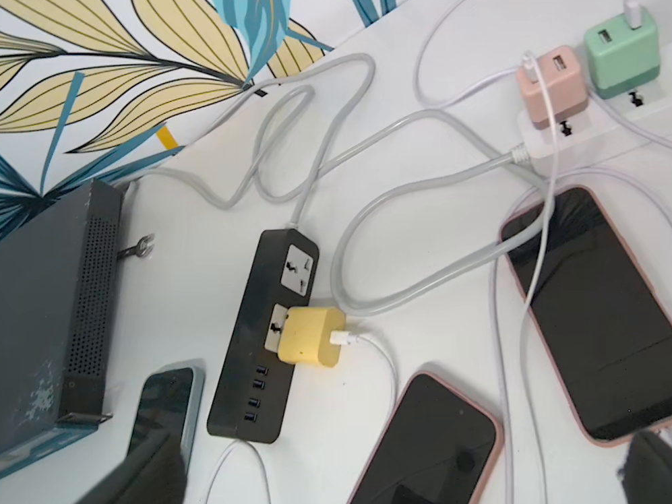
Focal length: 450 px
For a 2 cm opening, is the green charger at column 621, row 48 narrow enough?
No
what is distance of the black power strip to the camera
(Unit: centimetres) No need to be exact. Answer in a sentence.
The black power strip sits about 34 cm away.
